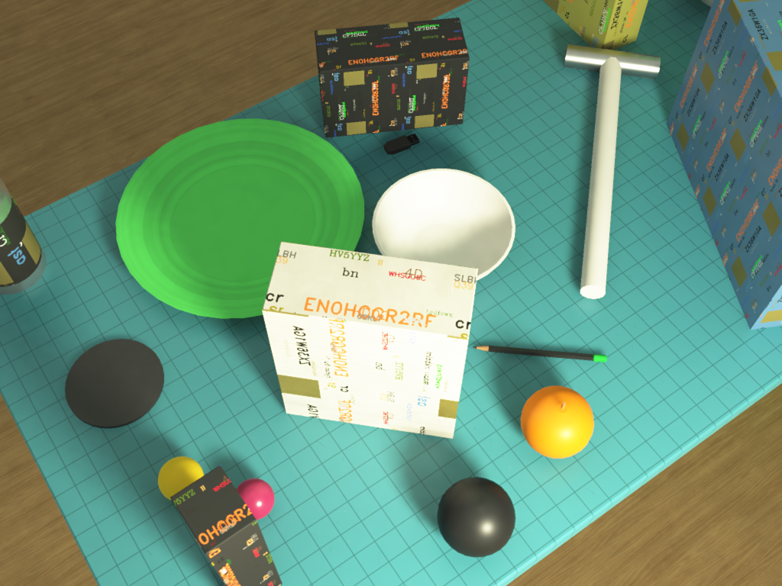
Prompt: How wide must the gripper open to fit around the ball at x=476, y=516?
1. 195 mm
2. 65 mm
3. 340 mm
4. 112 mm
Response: 2

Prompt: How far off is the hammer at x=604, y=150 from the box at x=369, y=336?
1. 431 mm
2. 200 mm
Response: 1

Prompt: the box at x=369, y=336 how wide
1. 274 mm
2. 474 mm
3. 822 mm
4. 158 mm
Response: 4

